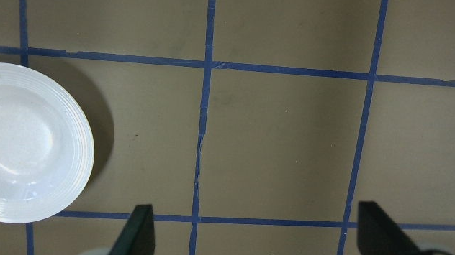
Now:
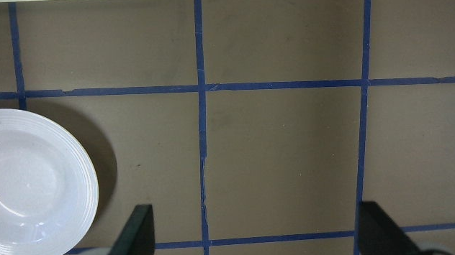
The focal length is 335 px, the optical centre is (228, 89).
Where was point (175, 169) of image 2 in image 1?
[172, 143]
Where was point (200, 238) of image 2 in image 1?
[190, 214]
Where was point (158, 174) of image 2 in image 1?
[155, 146]
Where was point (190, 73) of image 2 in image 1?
[198, 48]
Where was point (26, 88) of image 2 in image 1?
[29, 45]
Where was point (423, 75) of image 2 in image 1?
[431, 76]
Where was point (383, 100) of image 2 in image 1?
[387, 97]
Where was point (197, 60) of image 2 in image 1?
[207, 36]
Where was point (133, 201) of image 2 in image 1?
[127, 171]
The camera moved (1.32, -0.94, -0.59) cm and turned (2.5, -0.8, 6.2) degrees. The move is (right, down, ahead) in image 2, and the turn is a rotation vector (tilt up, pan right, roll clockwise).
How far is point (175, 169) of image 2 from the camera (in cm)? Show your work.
Same point in image 1: (172, 143)
Lens distortion: small
Without the rotation = (172, 143) rotated by (-2.5, 0.8, -6.2) degrees = (183, 163)
Shift in x = 183 - 175 = 8 px, too small to triangulate
Depth by eye ≈ 49.1 cm
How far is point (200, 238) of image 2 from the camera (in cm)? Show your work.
Same point in image 1: (190, 214)
Lens distortion: small
Without the rotation = (190, 214) rotated by (-2.5, 0.8, -6.2) degrees = (209, 234)
Shift in x = 209 - 200 = 9 px, too small to triangulate
Depth by eye ≈ 51.1 cm
